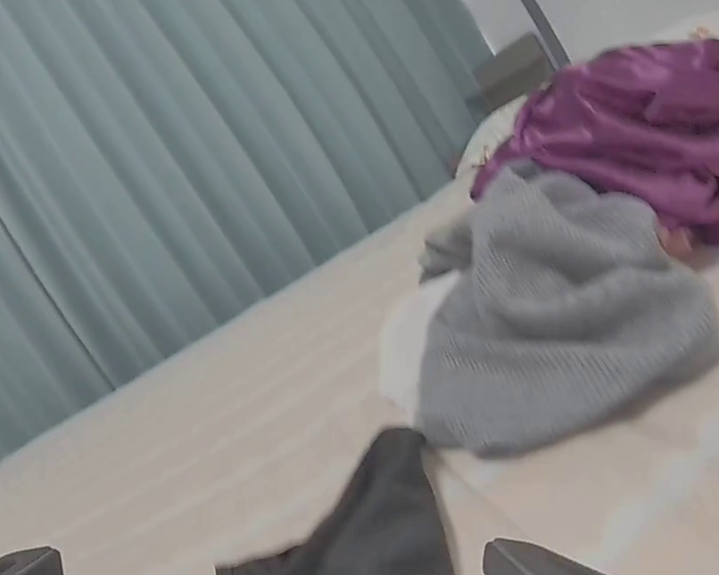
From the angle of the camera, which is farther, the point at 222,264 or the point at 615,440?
the point at 222,264

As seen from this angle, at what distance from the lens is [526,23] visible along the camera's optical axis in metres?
1.293

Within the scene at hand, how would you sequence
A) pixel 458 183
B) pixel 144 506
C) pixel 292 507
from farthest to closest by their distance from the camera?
pixel 458 183 > pixel 144 506 > pixel 292 507

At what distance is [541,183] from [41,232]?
4.837 ft

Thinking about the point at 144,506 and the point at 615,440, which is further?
the point at 144,506

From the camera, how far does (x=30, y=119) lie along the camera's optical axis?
1.188m

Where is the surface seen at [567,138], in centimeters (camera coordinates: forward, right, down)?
(25.8, 12.1, -8.5)

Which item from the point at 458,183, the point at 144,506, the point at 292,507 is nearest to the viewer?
the point at 292,507

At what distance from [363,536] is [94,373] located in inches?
57.37

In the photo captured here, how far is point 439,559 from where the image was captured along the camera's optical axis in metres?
0.153

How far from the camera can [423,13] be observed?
1.500 metres

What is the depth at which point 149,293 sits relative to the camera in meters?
1.344

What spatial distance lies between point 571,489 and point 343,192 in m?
1.345

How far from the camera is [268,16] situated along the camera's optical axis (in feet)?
4.407

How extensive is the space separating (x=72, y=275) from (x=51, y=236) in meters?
0.146

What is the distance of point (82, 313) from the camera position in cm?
129.6

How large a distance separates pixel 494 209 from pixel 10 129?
1560mm

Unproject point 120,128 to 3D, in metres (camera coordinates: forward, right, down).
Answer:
(1.268, -0.715, -0.506)

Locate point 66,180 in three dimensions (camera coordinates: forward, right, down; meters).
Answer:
(1.241, -0.895, -0.353)

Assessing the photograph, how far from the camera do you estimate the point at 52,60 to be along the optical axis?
1184 mm

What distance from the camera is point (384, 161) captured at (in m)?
1.482

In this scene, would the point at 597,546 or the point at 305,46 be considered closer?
the point at 597,546

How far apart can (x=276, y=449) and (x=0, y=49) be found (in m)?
1.628
